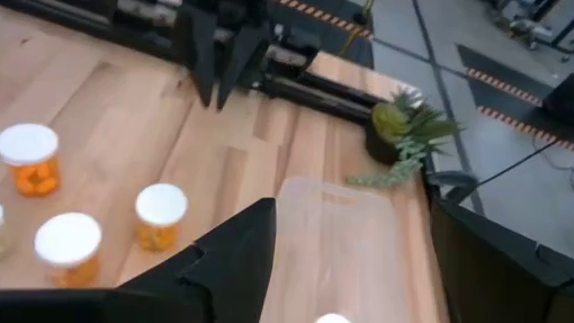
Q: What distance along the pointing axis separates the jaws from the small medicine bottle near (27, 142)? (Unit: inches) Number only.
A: 9
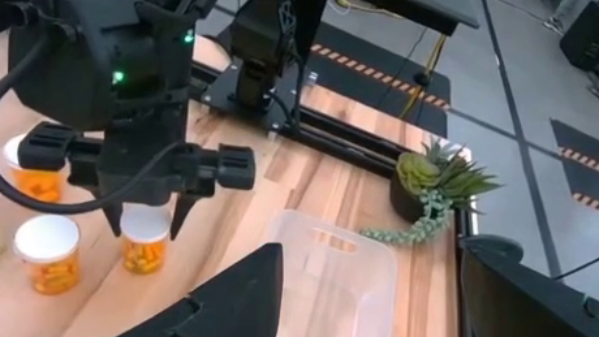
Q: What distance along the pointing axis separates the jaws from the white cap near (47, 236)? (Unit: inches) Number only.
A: 9
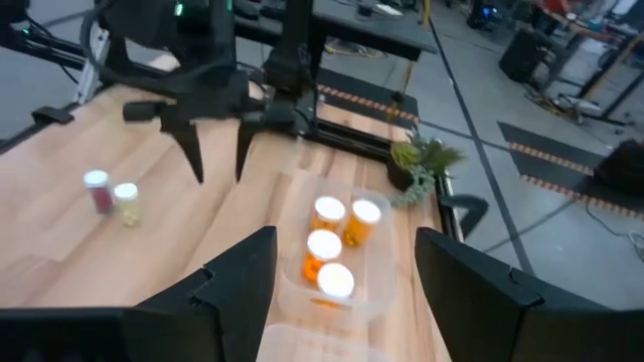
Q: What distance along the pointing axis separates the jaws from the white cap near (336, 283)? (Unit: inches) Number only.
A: 9
